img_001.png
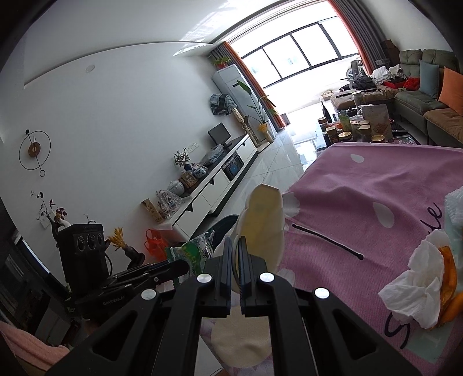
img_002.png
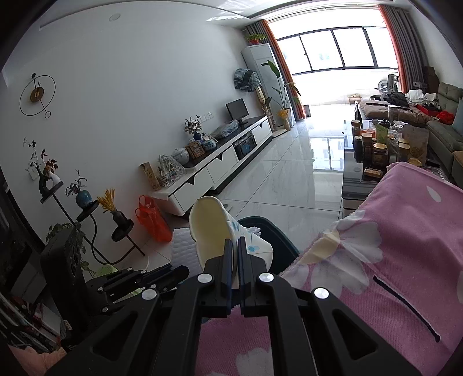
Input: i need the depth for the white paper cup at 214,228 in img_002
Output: 136mm.
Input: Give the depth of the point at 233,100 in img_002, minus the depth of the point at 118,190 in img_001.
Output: 845mm.
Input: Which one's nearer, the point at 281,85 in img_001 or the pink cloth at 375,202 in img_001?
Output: The pink cloth at 375,202 in img_001.
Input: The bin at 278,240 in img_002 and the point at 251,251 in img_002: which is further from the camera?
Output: The bin at 278,240 in img_002.
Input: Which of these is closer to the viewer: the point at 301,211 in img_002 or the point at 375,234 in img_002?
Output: The point at 375,234 in img_002.
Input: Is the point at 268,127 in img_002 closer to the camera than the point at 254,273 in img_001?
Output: No.
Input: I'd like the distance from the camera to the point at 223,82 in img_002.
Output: 2014mm.
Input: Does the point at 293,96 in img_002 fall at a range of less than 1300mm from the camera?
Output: No.
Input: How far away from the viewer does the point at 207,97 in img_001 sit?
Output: 2447mm.
